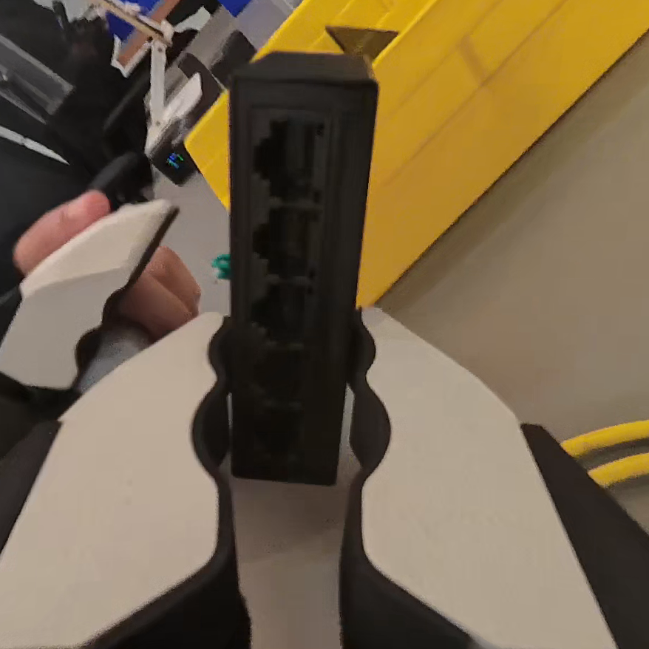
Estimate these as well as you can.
Which of the point at column 452, row 211 and the point at column 186, row 315 is the camera farther from? Return JSON.
Answer: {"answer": "point at column 452, row 211"}
Estimate the extra distance from the camera to the point at column 307, row 18 compared with the point at column 284, row 192. Measure in centimeters. A rough figure will do. Return JSON.
Answer: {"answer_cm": 35}
16 centimetres — is the point at column 310, row 117 closer than that to the camera? Return JSON.
Answer: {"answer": true}
Verify: the point at column 355, row 579 has smaller depth from the camera than the point at column 628, row 245. Return JSON.
Answer: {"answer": true}
